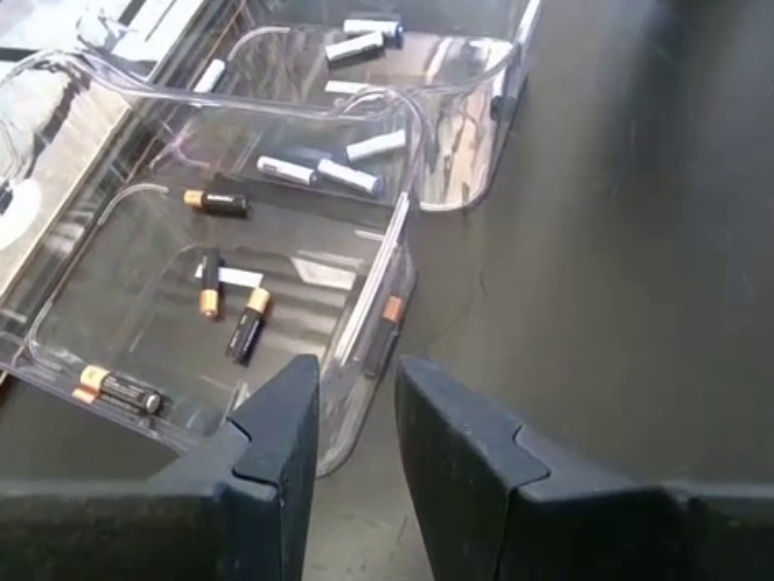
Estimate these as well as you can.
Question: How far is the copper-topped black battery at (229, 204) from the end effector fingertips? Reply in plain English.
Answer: The straight-line distance between the gripper tips and the copper-topped black battery at (229, 204) is 25.6 cm.

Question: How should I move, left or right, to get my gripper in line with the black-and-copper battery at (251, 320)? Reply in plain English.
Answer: Relative to the end effector, the black-and-copper battery at (251, 320) falls on the left.

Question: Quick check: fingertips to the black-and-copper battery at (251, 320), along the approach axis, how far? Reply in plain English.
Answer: Looking down the gripper's axis, the fingertips are behind the black-and-copper battery at (251, 320) by 18.4 cm.

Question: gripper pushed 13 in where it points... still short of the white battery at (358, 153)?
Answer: no

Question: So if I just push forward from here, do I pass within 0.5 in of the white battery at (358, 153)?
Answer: no

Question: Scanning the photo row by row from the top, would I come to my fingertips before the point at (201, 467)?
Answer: Yes.

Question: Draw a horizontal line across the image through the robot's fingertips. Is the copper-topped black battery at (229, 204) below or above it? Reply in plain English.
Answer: The copper-topped black battery at (229, 204) appears above the robot's fingertips in the image.

